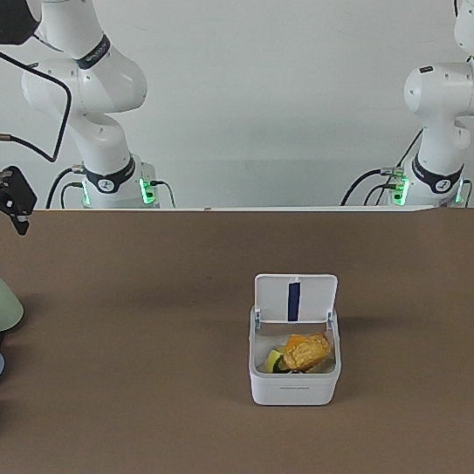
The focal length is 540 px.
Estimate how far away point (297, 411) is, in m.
0.945
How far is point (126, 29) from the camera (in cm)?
151.8
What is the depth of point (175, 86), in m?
1.672
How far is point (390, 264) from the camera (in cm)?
115.2
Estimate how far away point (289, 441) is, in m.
0.915
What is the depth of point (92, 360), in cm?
99.8
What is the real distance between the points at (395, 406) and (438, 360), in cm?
13.5
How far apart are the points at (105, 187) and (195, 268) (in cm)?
35.6
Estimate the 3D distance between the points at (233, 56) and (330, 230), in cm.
74.1
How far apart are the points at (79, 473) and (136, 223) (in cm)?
57.2
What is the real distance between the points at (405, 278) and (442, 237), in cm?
14.9
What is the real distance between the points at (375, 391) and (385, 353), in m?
0.084
